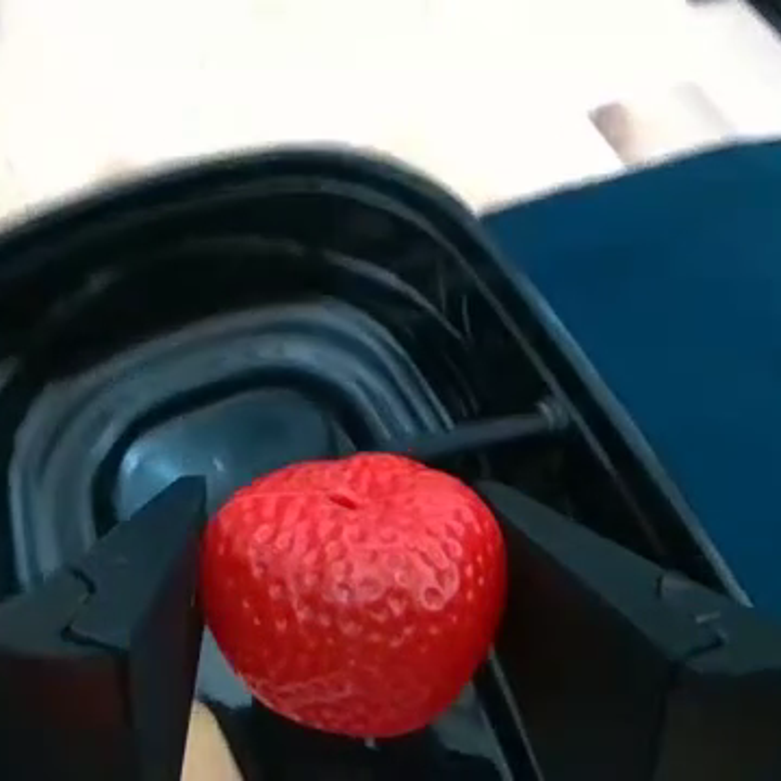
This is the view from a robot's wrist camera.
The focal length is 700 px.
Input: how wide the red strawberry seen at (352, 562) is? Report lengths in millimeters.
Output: 36 mm.
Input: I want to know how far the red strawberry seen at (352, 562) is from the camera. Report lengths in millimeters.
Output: 76 mm.
